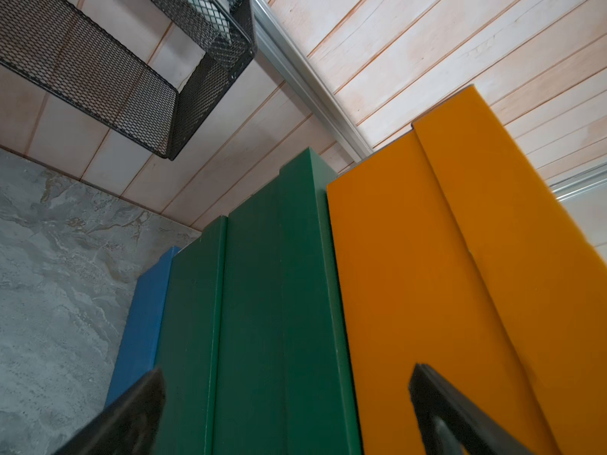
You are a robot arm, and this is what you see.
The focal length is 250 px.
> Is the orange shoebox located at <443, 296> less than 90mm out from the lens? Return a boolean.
false
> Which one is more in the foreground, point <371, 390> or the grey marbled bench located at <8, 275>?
Point <371, 390>, by the look of it.
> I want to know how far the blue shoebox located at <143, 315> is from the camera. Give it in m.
Approximately 0.340m.
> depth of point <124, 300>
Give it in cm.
Close to 38.5cm.
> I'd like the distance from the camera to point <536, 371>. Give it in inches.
Somewhere near 4.1in.
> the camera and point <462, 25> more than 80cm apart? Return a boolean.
false
